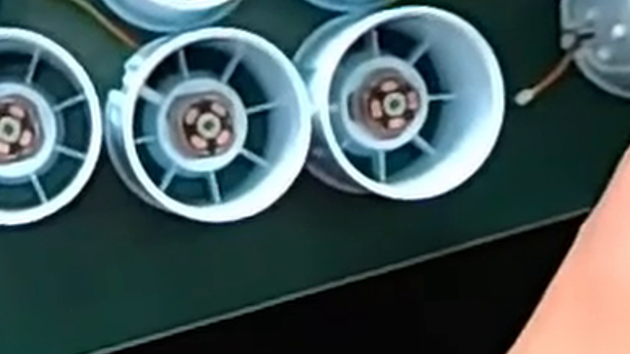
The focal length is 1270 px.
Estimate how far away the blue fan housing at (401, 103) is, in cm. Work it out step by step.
Edge pixels: (308, 94), (505, 94)
True size ~ 5.8 cm
Size in pixels = 505 - 308 = 197 px
Depth = focal length * true size / size in pixels = 1270 * 5.8 / 197 = 37.4 cm
